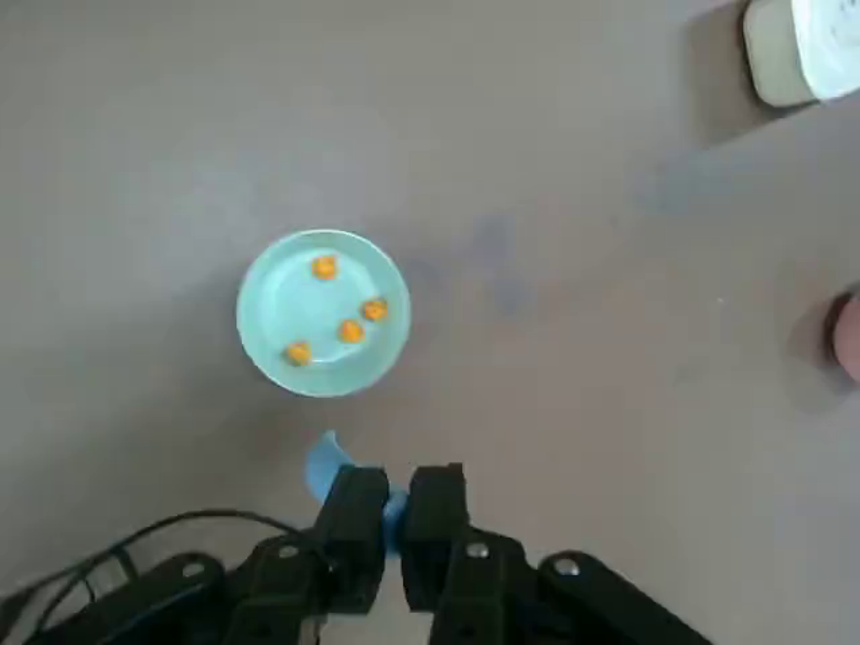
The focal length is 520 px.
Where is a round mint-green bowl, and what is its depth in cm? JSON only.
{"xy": [323, 312], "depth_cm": 41.0}
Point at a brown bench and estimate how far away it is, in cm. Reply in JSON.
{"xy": [565, 203], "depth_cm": 46.7}
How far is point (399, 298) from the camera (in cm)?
39.3
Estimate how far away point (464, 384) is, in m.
0.46
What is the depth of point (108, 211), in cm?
35.6
